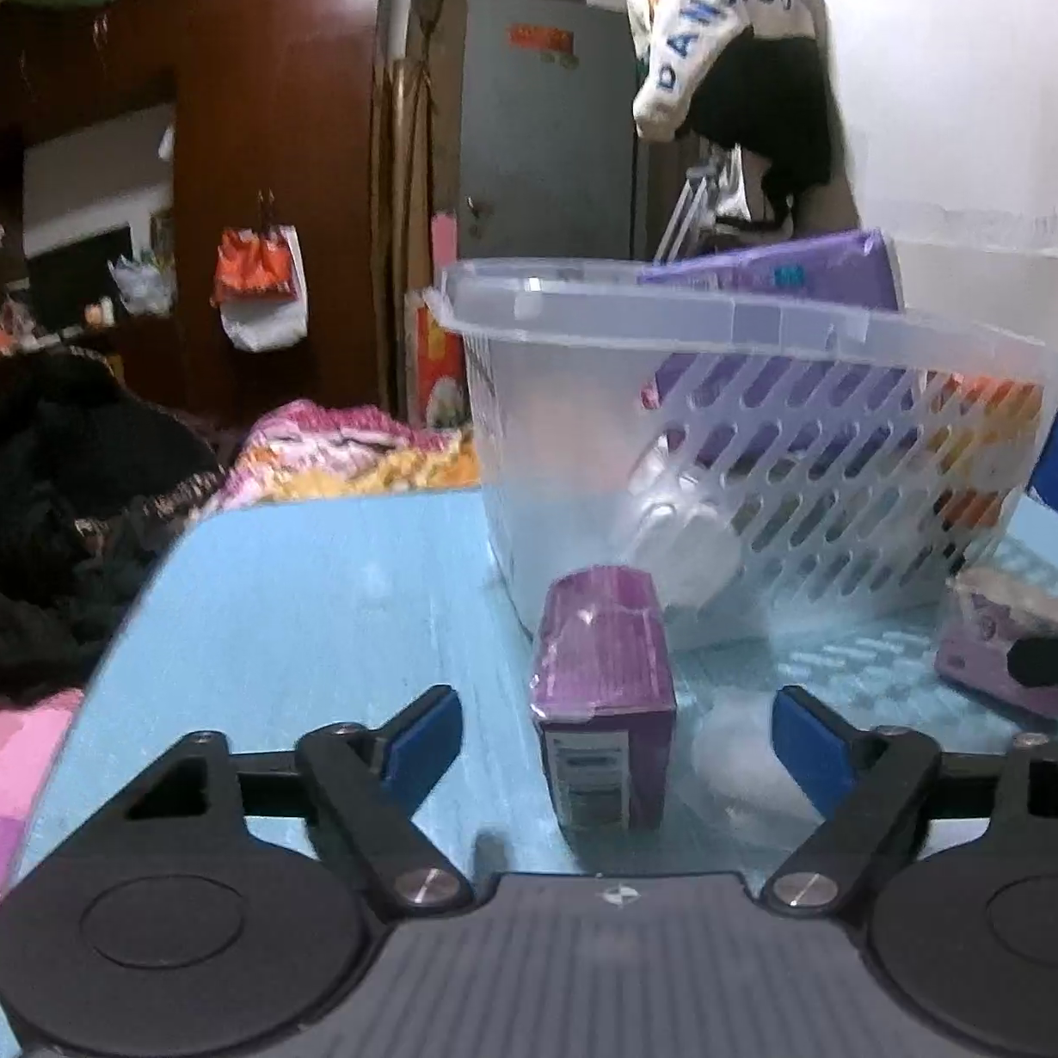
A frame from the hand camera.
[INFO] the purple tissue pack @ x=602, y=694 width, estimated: 3.0 centimeters.
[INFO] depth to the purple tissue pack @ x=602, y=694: 13.0 centimeters.
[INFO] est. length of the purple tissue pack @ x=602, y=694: 6.7 centimeters.
